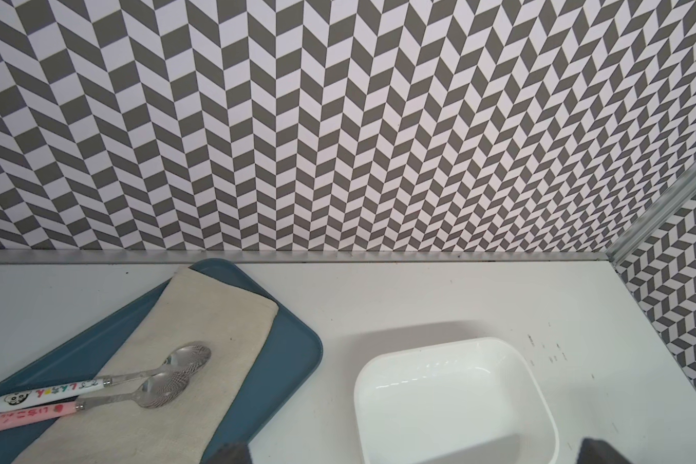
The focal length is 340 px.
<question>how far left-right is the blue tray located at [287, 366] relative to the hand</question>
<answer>13 centimetres to the left.</answer>
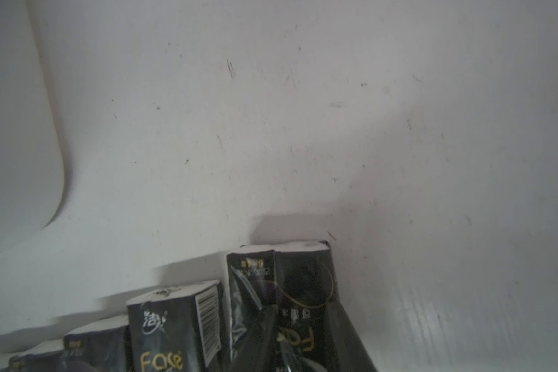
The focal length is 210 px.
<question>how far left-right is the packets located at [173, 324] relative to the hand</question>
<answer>5 centimetres to the left.</answer>
